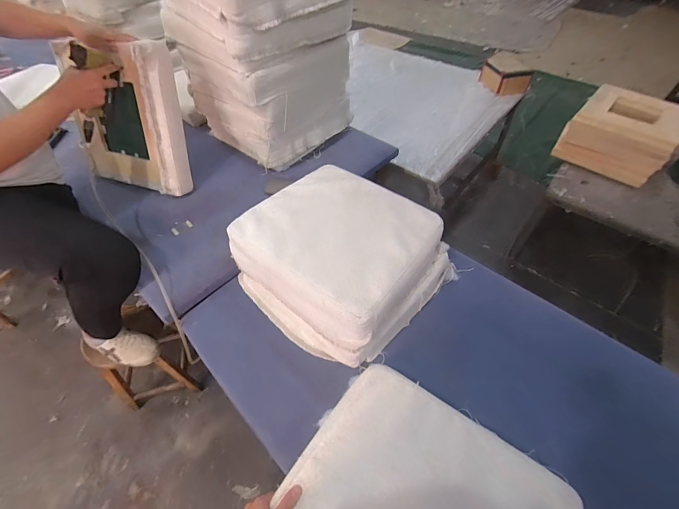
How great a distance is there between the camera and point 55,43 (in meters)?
0.98

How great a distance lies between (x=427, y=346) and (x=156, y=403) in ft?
4.06

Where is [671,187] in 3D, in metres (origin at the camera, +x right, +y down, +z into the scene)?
(1.536, -0.309, 1.474)

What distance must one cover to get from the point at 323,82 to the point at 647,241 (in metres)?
1.56

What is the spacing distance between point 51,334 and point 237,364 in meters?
1.46

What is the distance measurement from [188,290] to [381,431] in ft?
2.00

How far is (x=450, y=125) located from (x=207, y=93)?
110.9cm

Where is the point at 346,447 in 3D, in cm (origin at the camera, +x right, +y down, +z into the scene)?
(1.2, 36.3, 59.9)

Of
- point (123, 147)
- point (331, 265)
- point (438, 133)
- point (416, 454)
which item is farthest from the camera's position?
point (438, 133)

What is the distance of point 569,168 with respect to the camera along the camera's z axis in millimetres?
1520

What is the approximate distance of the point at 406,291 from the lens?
789 millimetres

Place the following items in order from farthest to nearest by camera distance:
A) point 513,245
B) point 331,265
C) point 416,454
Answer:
point 513,245
point 331,265
point 416,454

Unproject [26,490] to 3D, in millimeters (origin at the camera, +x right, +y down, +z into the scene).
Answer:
(-1151, 870, 1172)

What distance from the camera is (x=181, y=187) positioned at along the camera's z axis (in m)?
1.09

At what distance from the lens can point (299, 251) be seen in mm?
780

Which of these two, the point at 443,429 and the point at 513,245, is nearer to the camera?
the point at 443,429

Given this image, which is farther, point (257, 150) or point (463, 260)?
point (257, 150)

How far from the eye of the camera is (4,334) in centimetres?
156.5

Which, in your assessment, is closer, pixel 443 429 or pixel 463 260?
pixel 443 429

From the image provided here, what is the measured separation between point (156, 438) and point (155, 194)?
95.4 centimetres

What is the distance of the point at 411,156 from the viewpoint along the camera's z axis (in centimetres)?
145.6

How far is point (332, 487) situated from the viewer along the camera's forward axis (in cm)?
56.3

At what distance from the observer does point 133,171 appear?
111.2cm
